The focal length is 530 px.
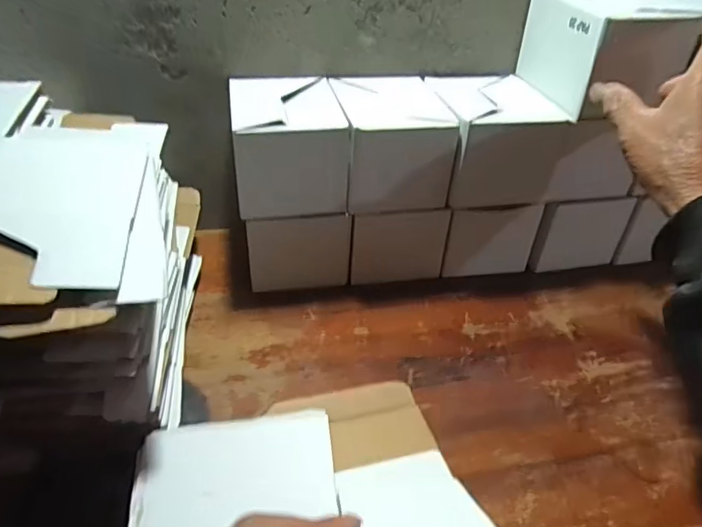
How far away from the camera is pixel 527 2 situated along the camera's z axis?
1.642 ft

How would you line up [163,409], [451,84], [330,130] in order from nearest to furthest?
[163,409] → [330,130] → [451,84]

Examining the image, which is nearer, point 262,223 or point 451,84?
point 262,223

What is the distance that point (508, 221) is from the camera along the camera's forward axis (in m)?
0.52

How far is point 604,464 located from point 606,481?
0.01 m

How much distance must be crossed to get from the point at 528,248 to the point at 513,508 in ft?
0.87

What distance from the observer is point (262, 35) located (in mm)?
483

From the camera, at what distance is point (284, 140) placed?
42.8 cm

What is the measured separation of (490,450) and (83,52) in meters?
0.47

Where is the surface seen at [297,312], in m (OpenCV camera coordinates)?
(-0.049, 0.046, 0.493)

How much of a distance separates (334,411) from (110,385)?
147 mm

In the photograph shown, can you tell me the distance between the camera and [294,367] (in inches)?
17.35

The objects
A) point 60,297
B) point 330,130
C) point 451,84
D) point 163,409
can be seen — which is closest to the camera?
point 60,297

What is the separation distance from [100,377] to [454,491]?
227 millimetres

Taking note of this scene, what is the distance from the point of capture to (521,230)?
0.52 metres

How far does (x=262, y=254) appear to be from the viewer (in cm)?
48.7

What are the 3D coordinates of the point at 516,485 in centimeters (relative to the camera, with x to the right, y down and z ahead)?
(11.2, 15.1, 36.1)

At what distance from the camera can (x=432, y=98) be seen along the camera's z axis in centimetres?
47.9

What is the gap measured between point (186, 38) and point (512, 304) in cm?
39.0

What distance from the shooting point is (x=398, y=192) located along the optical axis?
18.62 inches

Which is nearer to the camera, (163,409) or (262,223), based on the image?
(163,409)

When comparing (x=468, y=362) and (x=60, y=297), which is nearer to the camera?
(x=60, y=297)

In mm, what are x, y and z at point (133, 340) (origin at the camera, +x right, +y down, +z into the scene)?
(-135, 48, 329)
